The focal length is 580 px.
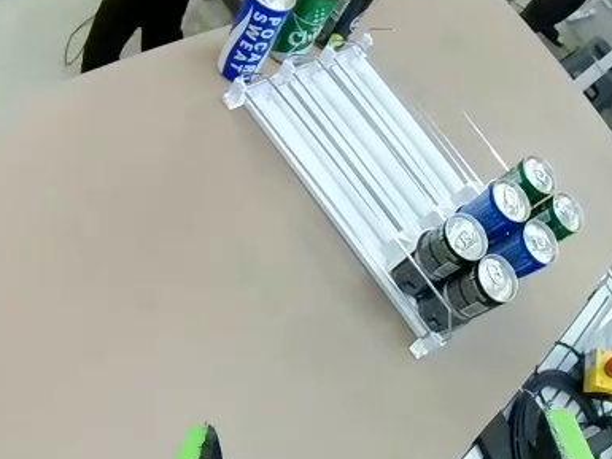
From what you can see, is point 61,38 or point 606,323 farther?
point 61,38

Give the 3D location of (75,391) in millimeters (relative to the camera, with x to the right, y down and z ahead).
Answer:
(-208, 141, 473)

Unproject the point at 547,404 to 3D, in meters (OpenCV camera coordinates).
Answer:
(0.400, 0.287, 0.865)

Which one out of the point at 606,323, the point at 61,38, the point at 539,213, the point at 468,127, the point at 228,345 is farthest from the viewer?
the point at 61,38

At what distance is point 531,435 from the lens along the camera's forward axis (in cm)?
80.9

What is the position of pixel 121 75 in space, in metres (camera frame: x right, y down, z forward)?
(-0.214, -0.180, 0.630)

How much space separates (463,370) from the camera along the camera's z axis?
64.7 cm

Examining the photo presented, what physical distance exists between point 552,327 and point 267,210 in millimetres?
423

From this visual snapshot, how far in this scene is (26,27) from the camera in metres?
1.65

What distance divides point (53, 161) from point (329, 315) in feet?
1.09

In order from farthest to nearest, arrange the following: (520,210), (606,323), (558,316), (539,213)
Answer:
(606,323), (558,316), (539,213), (520,210)

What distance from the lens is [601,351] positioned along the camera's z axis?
2.901ft

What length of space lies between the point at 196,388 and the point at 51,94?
0.35 metres

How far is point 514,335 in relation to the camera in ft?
2.30

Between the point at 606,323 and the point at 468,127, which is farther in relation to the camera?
the point at 606,323

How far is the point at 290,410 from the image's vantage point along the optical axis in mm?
545

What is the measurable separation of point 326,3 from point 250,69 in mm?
119

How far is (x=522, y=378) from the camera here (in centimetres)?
67.8

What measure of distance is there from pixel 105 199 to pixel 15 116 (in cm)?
14.2

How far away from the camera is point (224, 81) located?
0.68 metres

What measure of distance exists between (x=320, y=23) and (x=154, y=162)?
26.3cm

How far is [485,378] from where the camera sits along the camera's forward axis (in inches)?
25.79

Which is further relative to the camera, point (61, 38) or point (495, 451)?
point (61, 38)
